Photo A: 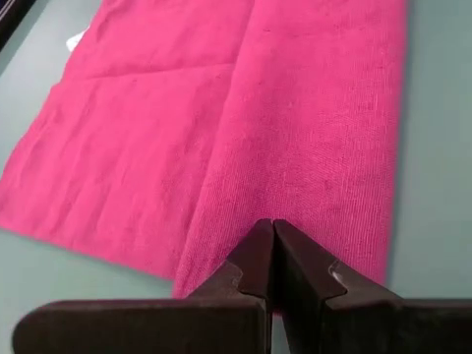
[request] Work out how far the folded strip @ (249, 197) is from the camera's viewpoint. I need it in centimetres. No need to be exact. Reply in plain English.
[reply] 12 centimeters.
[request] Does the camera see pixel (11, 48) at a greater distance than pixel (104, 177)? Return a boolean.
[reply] true
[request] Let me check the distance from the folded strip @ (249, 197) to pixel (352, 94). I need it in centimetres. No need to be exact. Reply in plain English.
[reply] Roughly 6 centimeters.
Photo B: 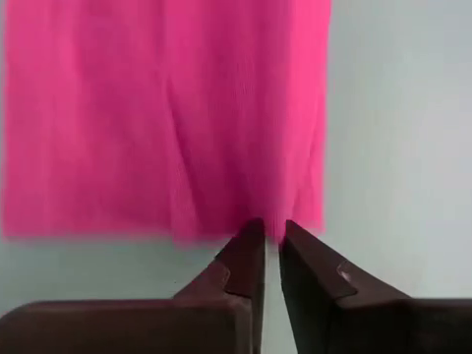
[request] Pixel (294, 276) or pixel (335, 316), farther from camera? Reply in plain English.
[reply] Pixel (294, 276) is the more distant one.
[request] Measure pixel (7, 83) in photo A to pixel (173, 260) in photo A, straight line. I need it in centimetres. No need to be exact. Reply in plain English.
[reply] Looks like 30 centimeters.
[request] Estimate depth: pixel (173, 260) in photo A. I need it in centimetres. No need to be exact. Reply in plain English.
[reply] Its depth is about 13 centimeters.
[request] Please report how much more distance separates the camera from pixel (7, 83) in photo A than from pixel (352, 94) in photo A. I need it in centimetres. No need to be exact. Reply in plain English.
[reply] By about 18 centimeters.
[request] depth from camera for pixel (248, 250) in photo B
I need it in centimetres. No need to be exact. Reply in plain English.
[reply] It's roughly 8 centimeters from the lens.
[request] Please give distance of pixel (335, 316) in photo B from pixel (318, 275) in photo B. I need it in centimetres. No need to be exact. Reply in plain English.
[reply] My estimate is 1 centimeter.
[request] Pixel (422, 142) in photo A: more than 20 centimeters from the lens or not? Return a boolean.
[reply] false
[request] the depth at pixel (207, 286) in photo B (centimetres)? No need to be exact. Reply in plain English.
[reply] It's roughly 6 centimeters from the lens.
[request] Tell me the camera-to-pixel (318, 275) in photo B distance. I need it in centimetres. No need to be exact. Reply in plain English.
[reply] Approximately 7 centimeters.
